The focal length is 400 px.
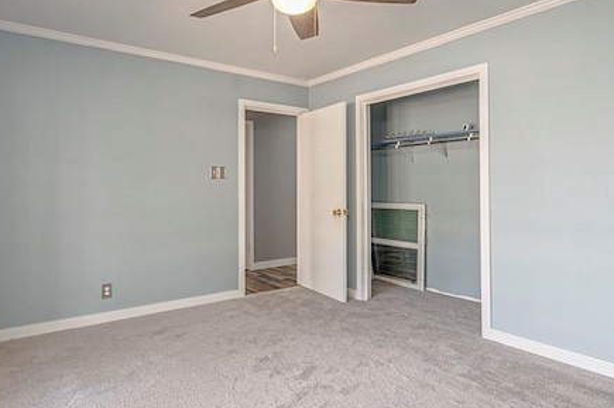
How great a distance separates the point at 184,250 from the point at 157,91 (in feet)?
5.11

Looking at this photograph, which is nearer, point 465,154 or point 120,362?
point 120,362

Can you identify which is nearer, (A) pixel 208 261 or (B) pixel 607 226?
(B) pixel 607 226

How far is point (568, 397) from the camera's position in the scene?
239cm

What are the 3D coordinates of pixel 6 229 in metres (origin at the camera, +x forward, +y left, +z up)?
(3.02, 2.36, -0.20)

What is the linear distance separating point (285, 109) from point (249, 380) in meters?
3.12

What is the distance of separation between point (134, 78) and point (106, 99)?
34cm

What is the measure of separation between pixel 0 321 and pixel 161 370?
150 centimetres

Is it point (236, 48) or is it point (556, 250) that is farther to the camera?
point (236, 48)

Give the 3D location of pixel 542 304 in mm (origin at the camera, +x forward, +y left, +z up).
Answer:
(2999, -1665, -713)

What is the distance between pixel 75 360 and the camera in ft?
8.77

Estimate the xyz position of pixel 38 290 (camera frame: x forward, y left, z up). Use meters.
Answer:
(3.15, 2.19, -0.70)

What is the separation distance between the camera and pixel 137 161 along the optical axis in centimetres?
364

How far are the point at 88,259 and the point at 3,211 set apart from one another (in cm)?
74

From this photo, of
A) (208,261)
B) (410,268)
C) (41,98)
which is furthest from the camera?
(410,268)

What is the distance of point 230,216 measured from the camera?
4255 millimetres

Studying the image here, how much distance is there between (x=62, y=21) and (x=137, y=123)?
0.97 m

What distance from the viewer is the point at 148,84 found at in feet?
12.2

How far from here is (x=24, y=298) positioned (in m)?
3.09

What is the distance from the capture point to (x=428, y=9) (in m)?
2.95

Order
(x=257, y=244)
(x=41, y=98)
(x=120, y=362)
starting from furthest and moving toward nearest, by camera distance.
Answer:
(x=257, y=244)
(x=41, y=98)
(x=120, y=362)

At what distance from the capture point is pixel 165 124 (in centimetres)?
382

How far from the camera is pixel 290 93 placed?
15.6 ft
